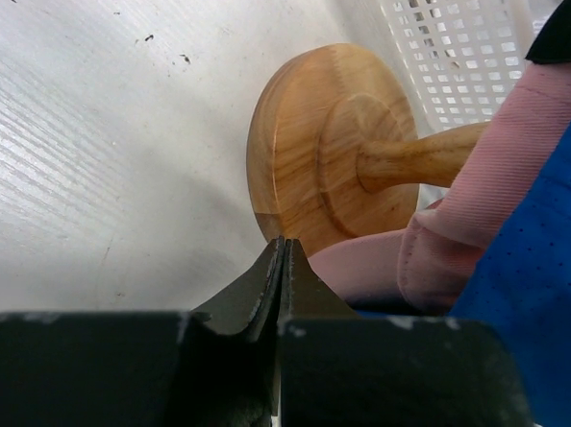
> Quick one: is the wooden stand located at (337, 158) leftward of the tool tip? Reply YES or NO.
NO
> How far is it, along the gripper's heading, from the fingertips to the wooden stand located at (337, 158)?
7.3 cm
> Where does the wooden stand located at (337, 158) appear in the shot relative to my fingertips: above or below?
above
